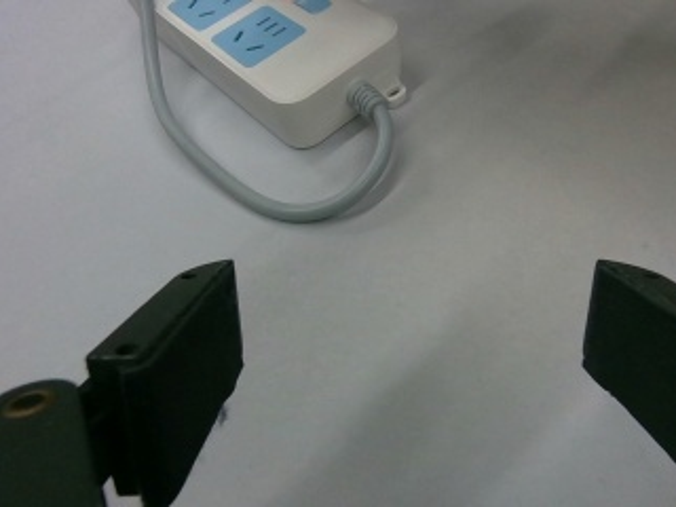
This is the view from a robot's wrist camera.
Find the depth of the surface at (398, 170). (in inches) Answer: 7.8 inches
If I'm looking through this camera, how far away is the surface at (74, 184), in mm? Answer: 229 millimetres
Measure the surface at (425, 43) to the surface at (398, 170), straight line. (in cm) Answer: 8.5 centimetres
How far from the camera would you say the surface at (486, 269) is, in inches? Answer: 6.5 inches
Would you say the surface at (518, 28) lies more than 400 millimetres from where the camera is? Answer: No
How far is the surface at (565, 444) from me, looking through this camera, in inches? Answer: 5.2 inches
